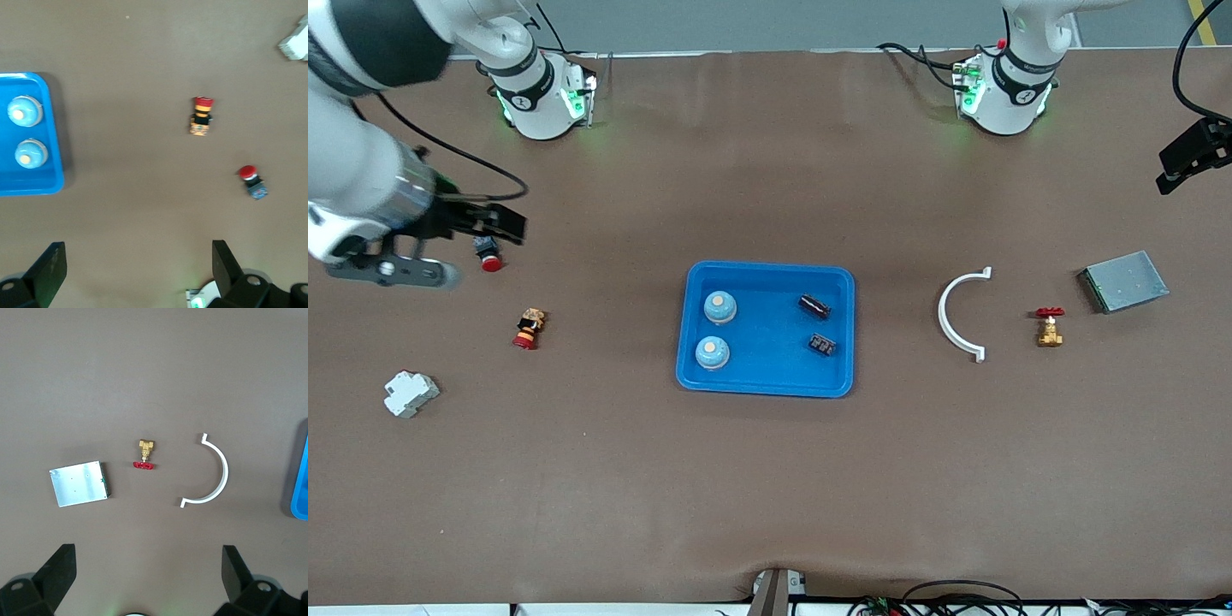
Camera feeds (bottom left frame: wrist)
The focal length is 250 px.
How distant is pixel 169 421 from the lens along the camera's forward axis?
0.632 metres

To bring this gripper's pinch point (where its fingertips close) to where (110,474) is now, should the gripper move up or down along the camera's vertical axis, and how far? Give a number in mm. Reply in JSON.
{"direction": "up", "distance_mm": 31}

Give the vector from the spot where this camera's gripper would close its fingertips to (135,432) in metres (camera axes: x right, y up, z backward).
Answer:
(-0.043, 0.139, -0.478)

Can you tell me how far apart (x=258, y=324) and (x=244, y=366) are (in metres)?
0.102

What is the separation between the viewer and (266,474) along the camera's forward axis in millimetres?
631

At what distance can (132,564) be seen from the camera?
690mm

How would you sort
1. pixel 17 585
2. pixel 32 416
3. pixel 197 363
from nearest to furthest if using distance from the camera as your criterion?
1. pixel 17 585
2. pixel 197 363
3. pixel 32 416

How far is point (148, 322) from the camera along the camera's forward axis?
1.980ft

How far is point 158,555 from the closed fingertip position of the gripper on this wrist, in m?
0.553

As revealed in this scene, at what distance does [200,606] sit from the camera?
69.5 cm

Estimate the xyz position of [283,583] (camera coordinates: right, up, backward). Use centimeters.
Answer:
(36.1, -33.9, -66.9)

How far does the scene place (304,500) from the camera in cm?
63.0

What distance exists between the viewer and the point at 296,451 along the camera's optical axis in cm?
61.8

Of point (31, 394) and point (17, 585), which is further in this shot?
point (31, 394)

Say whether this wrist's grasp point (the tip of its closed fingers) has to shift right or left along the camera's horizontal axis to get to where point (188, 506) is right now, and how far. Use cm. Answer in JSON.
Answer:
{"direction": "right", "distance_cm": 9.5}

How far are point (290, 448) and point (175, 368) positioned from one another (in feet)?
1.163

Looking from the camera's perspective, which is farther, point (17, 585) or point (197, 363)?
point (197, 363)

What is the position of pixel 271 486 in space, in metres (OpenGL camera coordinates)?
(0.306, -0.065, -0.635)

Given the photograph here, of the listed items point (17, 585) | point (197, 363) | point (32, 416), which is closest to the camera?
point (17, 585)

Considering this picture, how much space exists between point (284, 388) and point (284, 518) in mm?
337

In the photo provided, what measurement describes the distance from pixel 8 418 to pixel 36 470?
0.493 ft

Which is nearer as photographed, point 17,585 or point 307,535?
point 17,585

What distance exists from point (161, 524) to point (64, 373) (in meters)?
0.463

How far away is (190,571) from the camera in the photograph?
0.682 meters

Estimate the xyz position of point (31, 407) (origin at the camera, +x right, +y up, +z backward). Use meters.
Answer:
(-0.314, 0.139, -0.651)

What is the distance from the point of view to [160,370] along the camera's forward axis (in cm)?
61.6

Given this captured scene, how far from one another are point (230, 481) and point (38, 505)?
1.704ft
